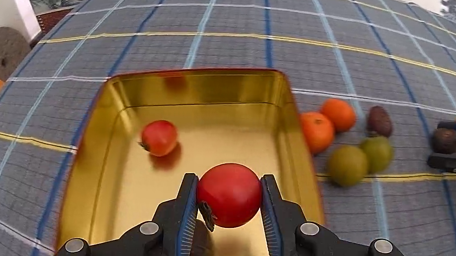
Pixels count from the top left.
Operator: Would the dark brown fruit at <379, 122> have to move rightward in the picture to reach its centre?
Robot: No.
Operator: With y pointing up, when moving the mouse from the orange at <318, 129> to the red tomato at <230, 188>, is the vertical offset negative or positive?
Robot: Negative.
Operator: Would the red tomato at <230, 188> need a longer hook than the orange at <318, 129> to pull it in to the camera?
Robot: No.
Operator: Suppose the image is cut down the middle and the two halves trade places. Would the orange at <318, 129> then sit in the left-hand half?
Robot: Yes.
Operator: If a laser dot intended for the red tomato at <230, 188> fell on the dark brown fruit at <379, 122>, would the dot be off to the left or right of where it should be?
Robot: Right.
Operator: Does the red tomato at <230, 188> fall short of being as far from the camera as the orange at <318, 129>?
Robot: Yes.
